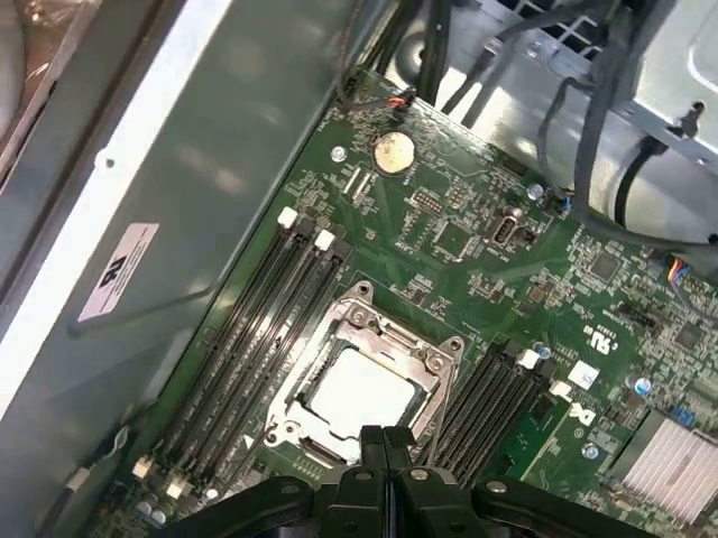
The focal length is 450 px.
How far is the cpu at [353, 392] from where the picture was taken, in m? Looks like 0.23 m.
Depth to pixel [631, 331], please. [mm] Depth: 235 mm.
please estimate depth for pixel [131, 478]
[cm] It's about 25 cm away.
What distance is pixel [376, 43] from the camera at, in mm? Depth: 237 mm.
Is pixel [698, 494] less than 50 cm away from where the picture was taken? yes
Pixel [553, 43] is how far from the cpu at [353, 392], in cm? Estimated: 21 cm.
